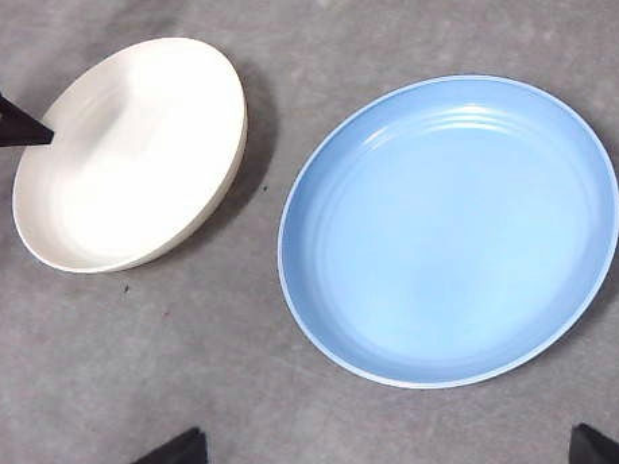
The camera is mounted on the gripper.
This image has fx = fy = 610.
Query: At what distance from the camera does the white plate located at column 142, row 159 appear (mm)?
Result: 466 mm
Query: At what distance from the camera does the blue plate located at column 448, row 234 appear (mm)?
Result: 368 mm
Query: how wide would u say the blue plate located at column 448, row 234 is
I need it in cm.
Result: 19.7 cm
